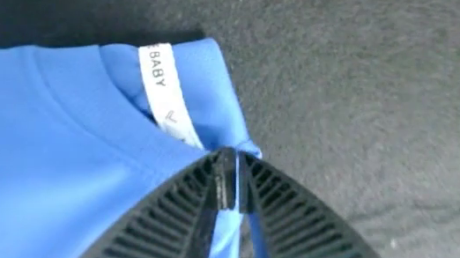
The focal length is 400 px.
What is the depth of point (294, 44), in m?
0.163
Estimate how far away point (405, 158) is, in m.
0.171
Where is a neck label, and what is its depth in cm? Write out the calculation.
Location: (160, 89)
Opposite edges: (150, 44), (180, 139)
Apparent size = √((180 − 150)² + (139 − 44)²) = 100 px
Physical size ≈ 3.9 cm
Distance = focal length × physical size ÷ apparent size = 400 × 3.9 ÷ 100 = 15.6 cm
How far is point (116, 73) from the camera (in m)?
0.160
